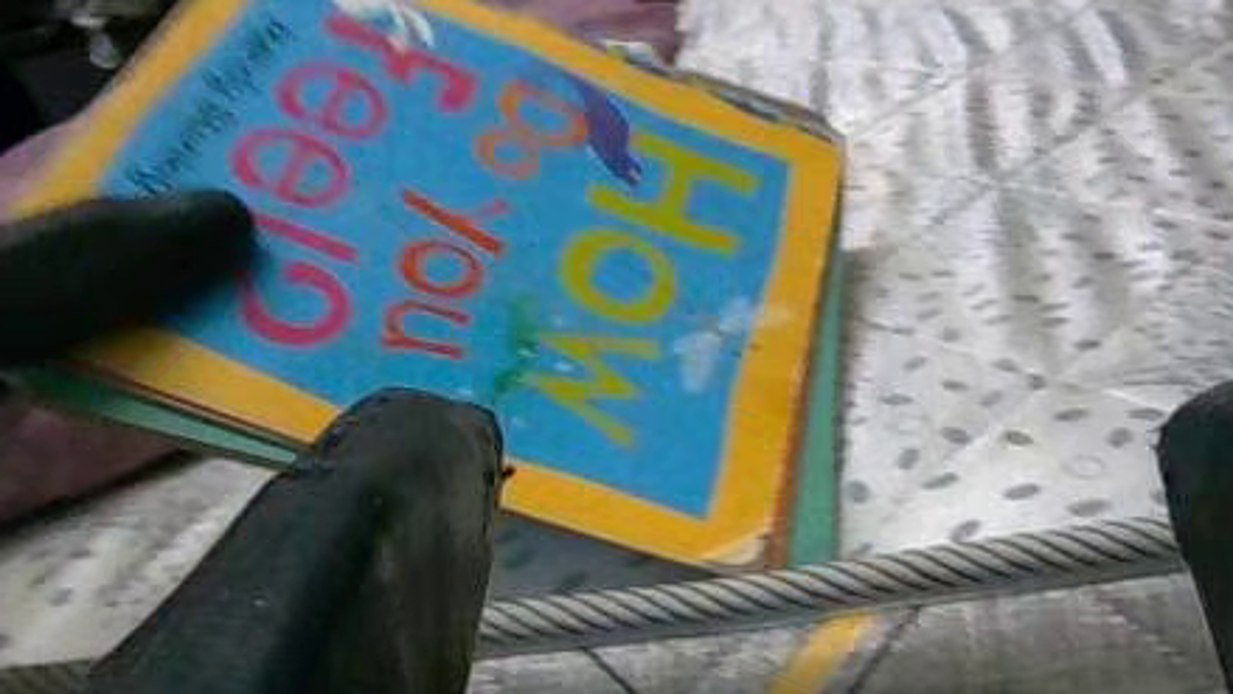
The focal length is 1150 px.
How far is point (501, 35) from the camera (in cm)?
33.2
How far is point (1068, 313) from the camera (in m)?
0.336
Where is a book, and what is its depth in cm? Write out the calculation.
Location: (535, 226)
Edge pixels: (68, 135), (836, 318)
Size in the image = √((836 - 68)² + (318 - 135)²) = 790 px
Physical size ≈ 19.7 cm
Depth = focal length × physical size / size in the image = 1150 × 19.7 / 790 = 28.7 cm
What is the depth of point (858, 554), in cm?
26.4
